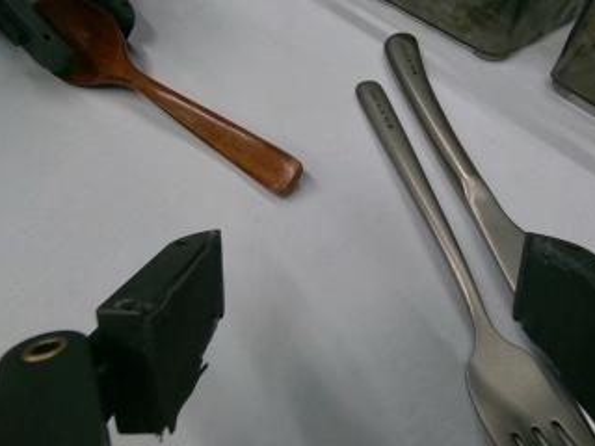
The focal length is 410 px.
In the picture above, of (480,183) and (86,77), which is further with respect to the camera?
(86,77)

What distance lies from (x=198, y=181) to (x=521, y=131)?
0.139 metres

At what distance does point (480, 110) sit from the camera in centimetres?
17.6

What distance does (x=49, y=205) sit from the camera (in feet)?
0.558

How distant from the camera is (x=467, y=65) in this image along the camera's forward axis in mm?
196

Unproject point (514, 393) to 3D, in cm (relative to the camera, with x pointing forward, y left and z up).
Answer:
(10.4, -5.8, -4.6)

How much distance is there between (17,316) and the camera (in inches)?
5.57

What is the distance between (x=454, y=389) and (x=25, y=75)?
0.259 metres

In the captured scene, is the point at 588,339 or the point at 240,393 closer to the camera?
the point at 588,339

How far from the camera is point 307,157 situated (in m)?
0.170

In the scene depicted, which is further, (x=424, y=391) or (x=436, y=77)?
(x=436, y=77)

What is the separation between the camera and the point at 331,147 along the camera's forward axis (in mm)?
172

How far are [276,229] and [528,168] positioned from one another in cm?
10.3

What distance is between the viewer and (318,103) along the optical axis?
0.624ft

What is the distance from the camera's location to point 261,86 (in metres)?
0.202

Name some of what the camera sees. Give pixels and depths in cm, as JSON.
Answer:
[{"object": "spoon handle", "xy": [214, 131], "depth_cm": 17.9}]

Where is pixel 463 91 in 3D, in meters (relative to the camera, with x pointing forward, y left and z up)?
(0.185, -0.079, 0.062)

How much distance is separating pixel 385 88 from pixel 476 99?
43 mm
